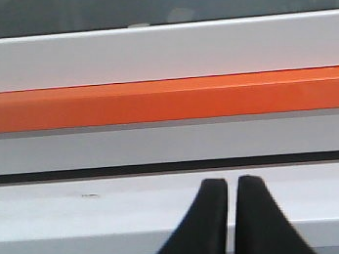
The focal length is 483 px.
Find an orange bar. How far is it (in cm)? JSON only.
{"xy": [212, 95], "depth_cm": 32.0}
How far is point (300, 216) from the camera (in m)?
0.304
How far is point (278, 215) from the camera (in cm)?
9.8
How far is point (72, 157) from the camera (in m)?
0.354
